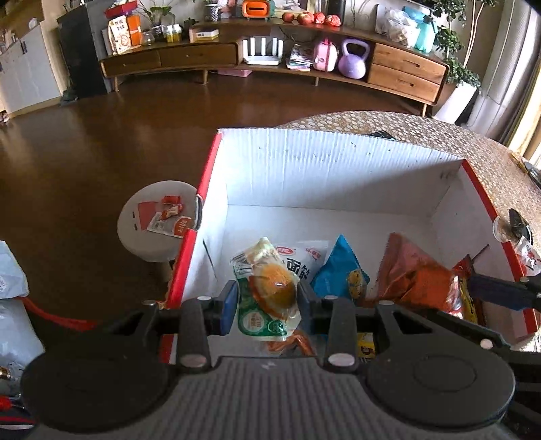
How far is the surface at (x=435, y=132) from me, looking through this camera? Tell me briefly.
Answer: Measured from the camera, the surface at (x=435, y=132) is 45.3 centimetres away.
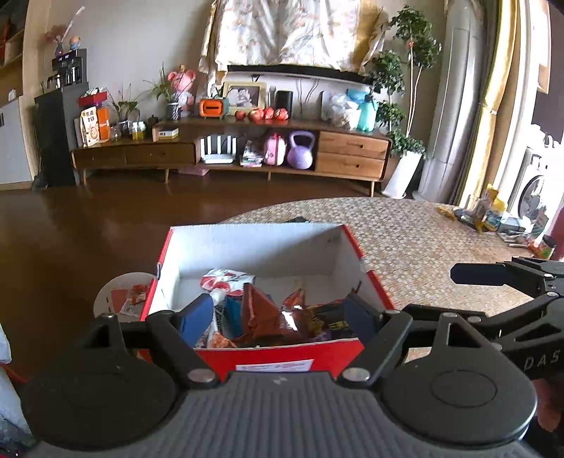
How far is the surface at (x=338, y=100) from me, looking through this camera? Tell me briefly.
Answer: Measured from the camera, the surface at (x=338, y=100) is 161.9 centimetres away.
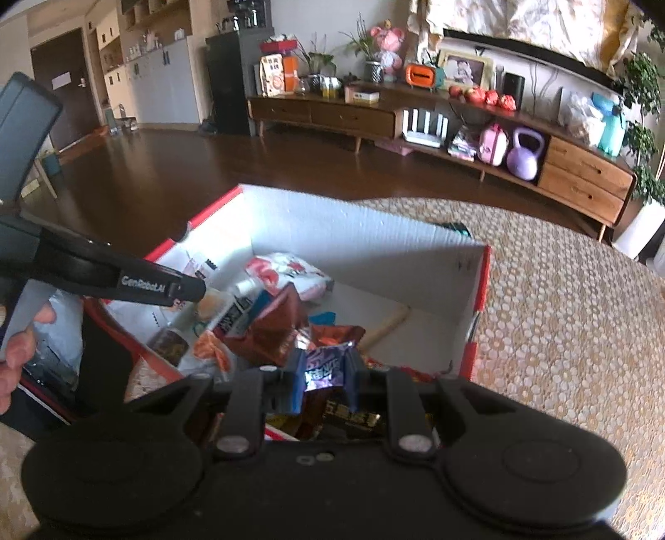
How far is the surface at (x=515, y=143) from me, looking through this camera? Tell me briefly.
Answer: Measured from the camera, the surface at (x=515, y=143) is 125.2 centimetres away.
